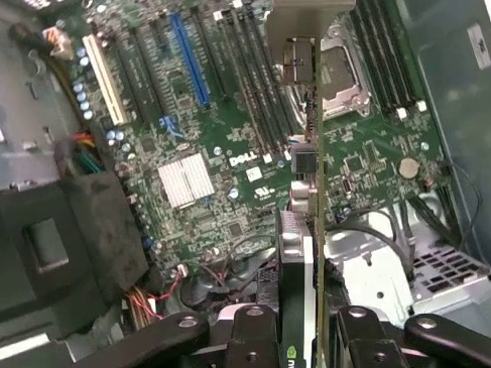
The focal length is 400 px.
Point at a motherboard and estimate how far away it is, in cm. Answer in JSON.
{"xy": [192, 113], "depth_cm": 38.4}
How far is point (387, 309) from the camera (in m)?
0.318
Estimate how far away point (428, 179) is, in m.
0.385
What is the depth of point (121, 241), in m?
0.327
